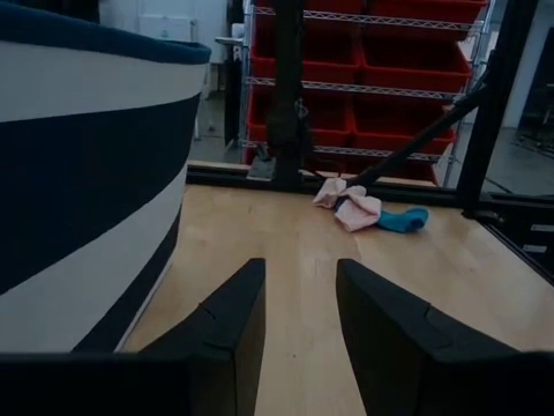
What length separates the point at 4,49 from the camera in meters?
0.106

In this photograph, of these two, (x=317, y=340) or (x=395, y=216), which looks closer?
(x=317, y=340)

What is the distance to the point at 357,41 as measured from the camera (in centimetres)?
105.6

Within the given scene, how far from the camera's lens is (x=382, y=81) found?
105.5cm

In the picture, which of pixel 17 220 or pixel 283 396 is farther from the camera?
pixel 283 396

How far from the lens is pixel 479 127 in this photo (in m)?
0.706

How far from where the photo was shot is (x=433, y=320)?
0.069 metres

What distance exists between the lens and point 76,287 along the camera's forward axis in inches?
7.04

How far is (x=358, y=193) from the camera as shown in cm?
70.1

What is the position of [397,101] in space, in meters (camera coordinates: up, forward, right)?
(0.315, 1.112, 0.356)

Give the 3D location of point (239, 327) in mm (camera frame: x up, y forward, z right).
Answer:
(-21, 65, -7)

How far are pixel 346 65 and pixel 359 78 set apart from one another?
2.33 inches

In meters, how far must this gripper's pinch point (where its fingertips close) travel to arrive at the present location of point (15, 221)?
0.105

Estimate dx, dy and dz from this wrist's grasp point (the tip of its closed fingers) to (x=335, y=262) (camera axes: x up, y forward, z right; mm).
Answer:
(-53, 393, 70)

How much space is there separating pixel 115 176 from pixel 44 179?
51 mm

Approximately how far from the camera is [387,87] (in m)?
1.066

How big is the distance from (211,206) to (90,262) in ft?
1.552

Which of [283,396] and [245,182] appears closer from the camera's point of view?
[283,396]

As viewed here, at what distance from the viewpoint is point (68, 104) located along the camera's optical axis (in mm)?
138

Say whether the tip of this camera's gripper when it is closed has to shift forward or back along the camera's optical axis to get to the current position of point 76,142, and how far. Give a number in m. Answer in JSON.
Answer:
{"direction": "forward", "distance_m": 0.041}

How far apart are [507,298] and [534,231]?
15.64 inches

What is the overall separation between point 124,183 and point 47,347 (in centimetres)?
8.7

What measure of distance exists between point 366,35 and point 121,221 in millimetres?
1030

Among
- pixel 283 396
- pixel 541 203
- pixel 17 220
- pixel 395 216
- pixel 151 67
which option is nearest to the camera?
pixel 17 220

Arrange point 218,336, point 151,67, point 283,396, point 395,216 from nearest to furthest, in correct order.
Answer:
point 218,336
point 151,67
point 283,396
point 395,216

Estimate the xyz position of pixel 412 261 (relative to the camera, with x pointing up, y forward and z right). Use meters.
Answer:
(-0.075, 0.526, 0.190)

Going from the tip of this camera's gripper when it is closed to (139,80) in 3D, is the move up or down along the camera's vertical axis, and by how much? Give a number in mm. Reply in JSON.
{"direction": "up", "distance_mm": 82}
